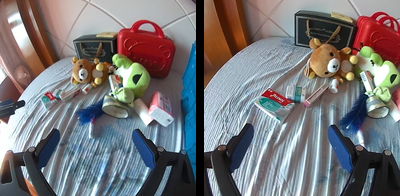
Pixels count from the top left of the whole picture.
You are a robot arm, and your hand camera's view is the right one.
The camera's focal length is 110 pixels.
What's the distance from my viewpoint to the Tylenol box @ (274, 106)? In cm, please. Return JSON.

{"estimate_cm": 31.9}

What's the range from the camera to pixel (366, 93)? In cm, please. Return JSON.

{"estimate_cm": 34.9}

Which object has the greater depth, the green frog plush @ (380, 68) or the striped bedsheet @ (290, 163)? Return JSON.

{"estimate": "green frog plush"}

How far does the camera sit from the brown bear plush @ (329, 62)? In cm, please. Return JSON.

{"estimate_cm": 33.7}

Order the tape roll @ (377, 107) and pixel (339, 27) by distance to the camera: which is closest? Return JSON.

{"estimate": "tape roll @ (377, 107)"}

Estimate the camera's range to the blue feather @ (355, 115). In cm, please. Return JSON.

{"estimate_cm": 31.8}

